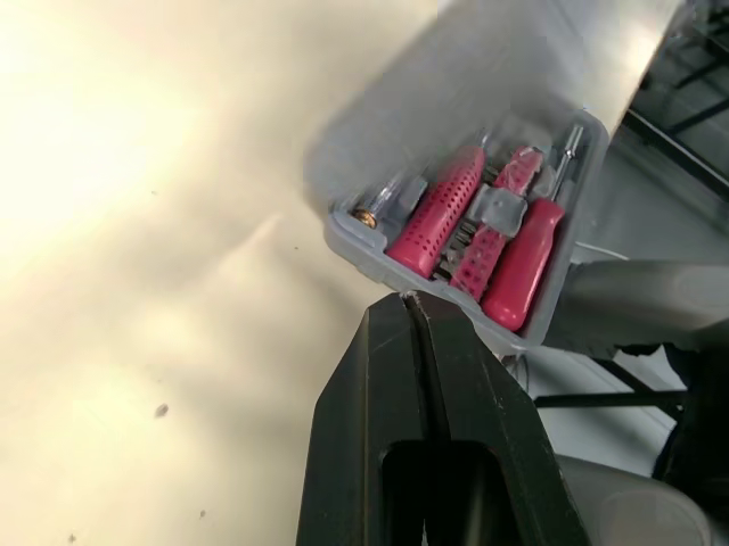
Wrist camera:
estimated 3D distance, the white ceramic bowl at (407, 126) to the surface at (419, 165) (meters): no white ceramic bowl in this image
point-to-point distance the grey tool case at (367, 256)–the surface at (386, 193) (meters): 0.044
